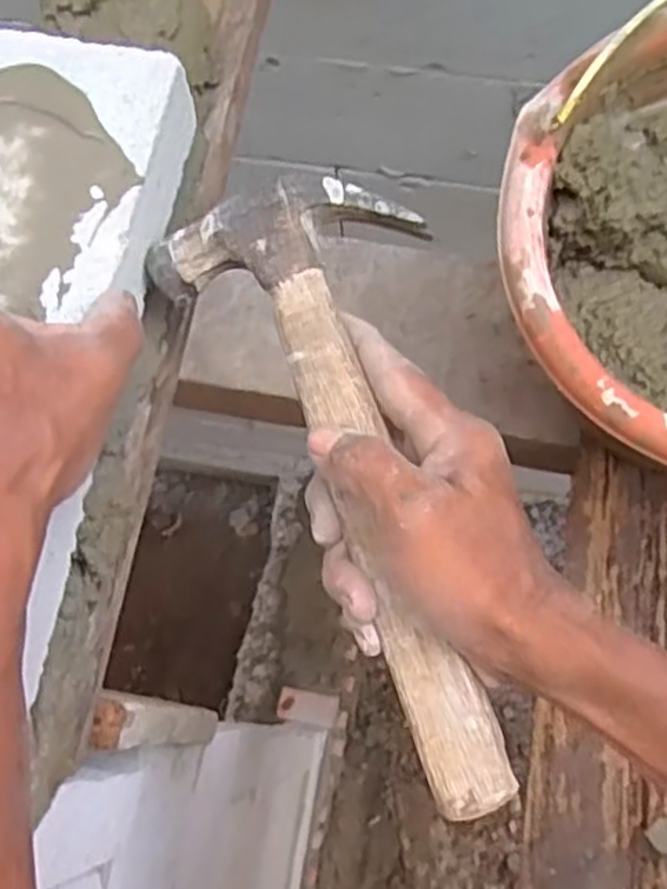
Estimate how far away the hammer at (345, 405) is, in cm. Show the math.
Edges: (202, 215), (514, 796)
Real size across the view ≈ 28.8 cm
Size in the image = √((514 − 202)² + (796 − 215)²) = 659 px
Focal length ≈ 850 px
Depth = focal length × real size / size in the image = 850 × 28.8 / 659 = 37.1 cm
